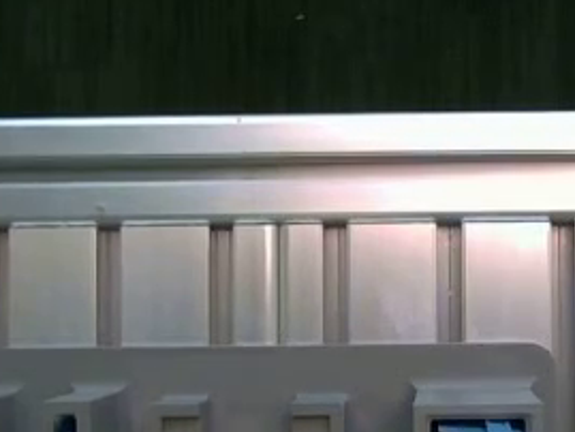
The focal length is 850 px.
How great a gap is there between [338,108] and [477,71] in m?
0.188

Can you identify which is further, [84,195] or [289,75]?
[289,75]

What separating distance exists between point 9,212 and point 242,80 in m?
0.846

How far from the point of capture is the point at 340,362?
0.284 metres

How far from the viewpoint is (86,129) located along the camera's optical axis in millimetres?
313

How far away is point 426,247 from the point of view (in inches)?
11.39

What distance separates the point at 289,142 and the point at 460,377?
10.0cm

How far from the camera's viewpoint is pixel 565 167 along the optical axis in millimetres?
283

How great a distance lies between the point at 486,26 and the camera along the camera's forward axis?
1.092 metres

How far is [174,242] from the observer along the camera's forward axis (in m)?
0.305

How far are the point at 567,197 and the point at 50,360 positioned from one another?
18.5 centimetres

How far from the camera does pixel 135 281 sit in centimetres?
30.6

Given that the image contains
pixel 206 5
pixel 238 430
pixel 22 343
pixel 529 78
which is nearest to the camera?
pixel 238 430

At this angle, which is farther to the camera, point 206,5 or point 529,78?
point 206,5

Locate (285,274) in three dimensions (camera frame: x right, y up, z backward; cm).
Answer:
(0.0, -2.0, -29.8)

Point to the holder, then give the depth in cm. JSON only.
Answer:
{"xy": [244, 379], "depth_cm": 28.8}

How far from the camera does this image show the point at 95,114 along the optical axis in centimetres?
117.7

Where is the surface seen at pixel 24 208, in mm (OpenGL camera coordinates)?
(-89, 2, -315)
